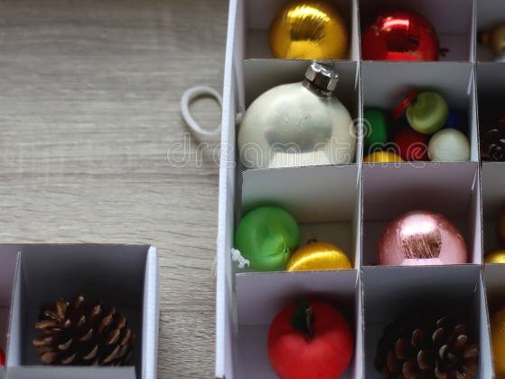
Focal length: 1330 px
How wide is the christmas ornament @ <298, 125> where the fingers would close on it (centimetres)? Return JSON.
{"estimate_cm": 8.0}
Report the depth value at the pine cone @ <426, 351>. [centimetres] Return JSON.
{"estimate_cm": 88.5}
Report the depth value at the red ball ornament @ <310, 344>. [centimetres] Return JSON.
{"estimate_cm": 89.3}
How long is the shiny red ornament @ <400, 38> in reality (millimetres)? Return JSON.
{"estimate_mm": 56}
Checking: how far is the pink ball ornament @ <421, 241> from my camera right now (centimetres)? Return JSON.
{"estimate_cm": 91.5}
